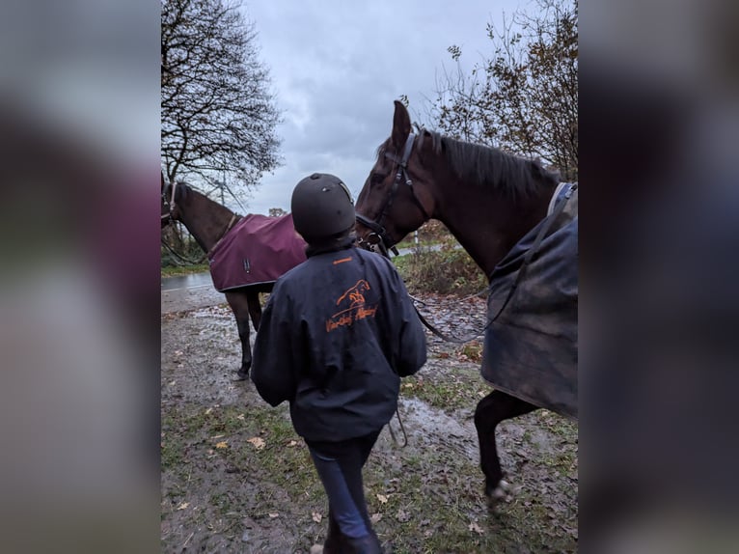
Is the black riding helmet located at 321,207 more than 0.3 metres in width? (yes/no)
=> No.
From this photo, how wide is the dark blue jacket located at 337,345 in metres?
=> About 0.62 metres.
Which sits in front relative to the camera, the dark bay horse located at 469,214 or the grey horse blanket located at 537,316?
=> The grey horse blanket.
